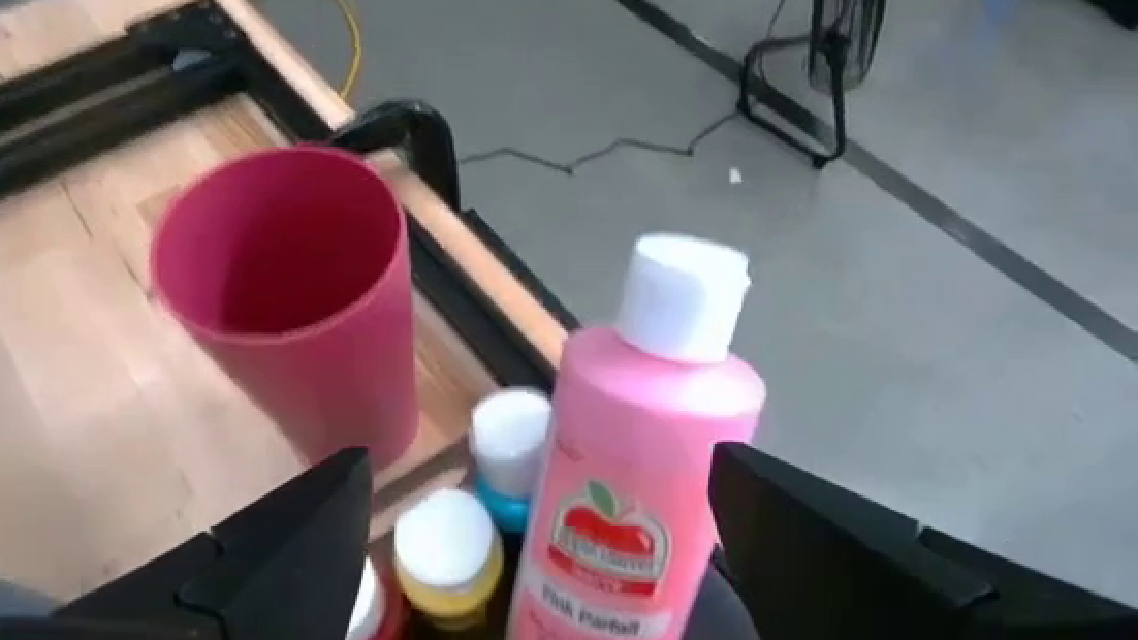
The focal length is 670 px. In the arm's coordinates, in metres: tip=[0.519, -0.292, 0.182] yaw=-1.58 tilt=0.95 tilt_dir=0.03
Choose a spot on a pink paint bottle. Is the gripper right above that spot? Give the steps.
Pink paint bottle: pixel (630, 523)
Where the gripper would land: (545, 591)
Gap right in the picture ~ 0.019 m
Gap up in the picture ~ 0.008 m
Picture right, in the arm's axes = (cos(yaw), sin(yaw)) = (cos(-1.58), sin(-1.58)) = (-0.009, -1.000)
Picture up, in the arm's axes = (-sin(yaw), cos(yaw)) = (1.000, -0.009)
Move = gap right * picture right + gap up * picture up = 0.019 * (-0.009, -1.000) + 0.008 * (1.000, -0.009) = (0.008, -0.019) m
Goal = tip + move = (0.519, -0.292) + (0.008, -0.019) = (0.527, -0.311) m
Length of the move = sqrt(0.008**2 + (-0.019)**2) = 0.021 m
Lined up (within 0.02 m)? 0.021 >= 0.02, so no
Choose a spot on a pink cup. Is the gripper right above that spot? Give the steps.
Pink cup: pixel (292, 302)
Where the gripper would land: (545, 591)
Gap right in the picture ~ -0.092 m
Gap up in the picture ~ 0.111 m
Picture right, in the arm's axes = (cos(yaw), sin(yaw)) = (cos(-1.58), sin(-1.58)) = (-0.009, -1.000)
Picture up, in the arm's axes = (-sin(yaw), cos(yaw)) = (1.000, -0.009)
Move = gap right * picture right + gap up * picture up = -0.092 * (-0.009, -1.000) + 0.111 * (1.000, -0.009) = (0.112, 0.091) m
Goal = tip + move = (0.519, -0.292) + (0.112, 0.091) = (0.631, -0.201) m
Length of the move = sqrt(0.112**2 + 0.091**2) = 0.144 m
Lined up (within 0.02 m)? 0.144 >= 0.02, so no
